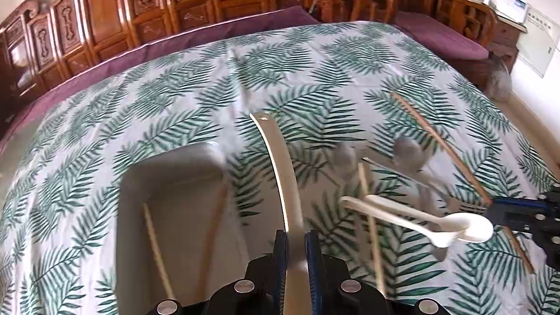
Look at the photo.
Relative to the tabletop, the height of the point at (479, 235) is 1.7 cm.
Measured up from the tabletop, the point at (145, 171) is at 4.1 cm.
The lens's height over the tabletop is 23.0 cm.
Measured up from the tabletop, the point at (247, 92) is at 0.0 cm.
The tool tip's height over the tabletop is 10.5 cm.
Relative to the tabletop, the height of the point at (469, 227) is 1.5 cm.
